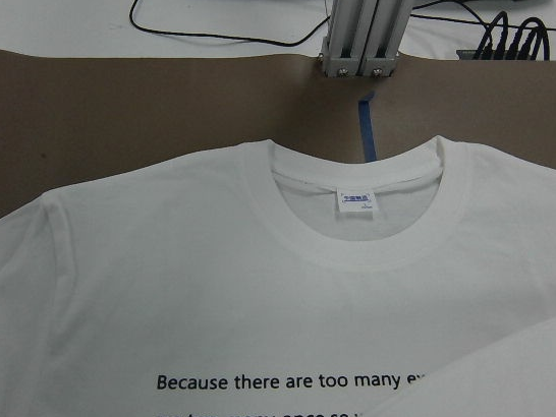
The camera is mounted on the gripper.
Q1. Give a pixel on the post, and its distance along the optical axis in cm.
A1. column 360, row 17, 39.1 cm

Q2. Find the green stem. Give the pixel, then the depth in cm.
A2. I can't spot any green stem.

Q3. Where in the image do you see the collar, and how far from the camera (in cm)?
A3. column 348, row 252, 36.1 cm

